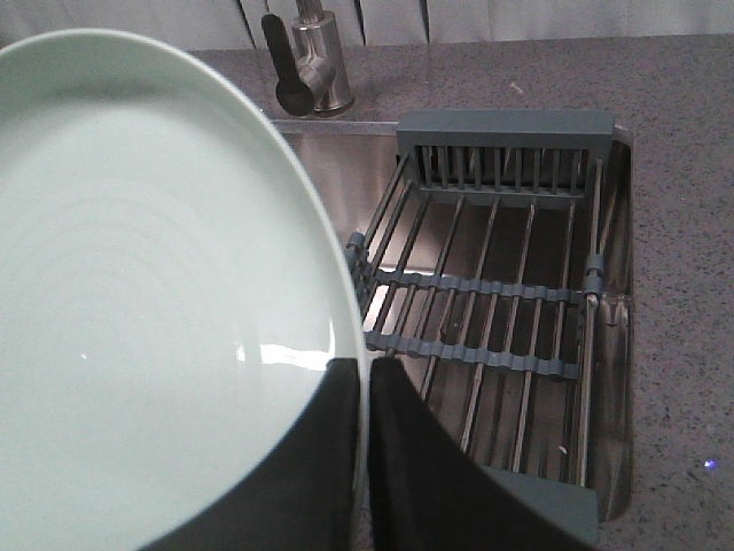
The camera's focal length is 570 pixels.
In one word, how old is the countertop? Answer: Unknown
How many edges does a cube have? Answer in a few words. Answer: Twelve edges
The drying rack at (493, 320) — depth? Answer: approximately 45.3 cm
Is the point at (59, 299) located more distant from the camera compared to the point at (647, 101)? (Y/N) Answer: N
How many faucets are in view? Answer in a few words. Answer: Just one
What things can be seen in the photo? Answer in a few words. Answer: White round dish, sink, metal rack, faucet, speckled countertop
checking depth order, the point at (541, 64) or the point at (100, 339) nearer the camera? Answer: the point at (100, 339)
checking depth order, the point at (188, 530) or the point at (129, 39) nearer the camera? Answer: the point at (188, 530)
